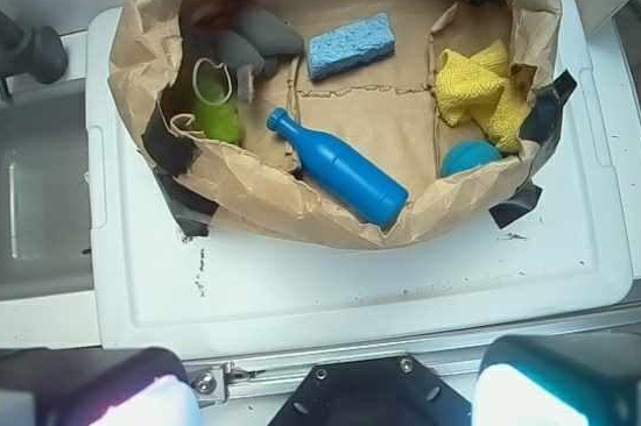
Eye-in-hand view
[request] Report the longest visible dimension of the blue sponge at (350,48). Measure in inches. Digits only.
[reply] 2.6
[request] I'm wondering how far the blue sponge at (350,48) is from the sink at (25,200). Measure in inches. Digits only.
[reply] 11.8
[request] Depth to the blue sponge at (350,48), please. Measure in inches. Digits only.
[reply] 10.9
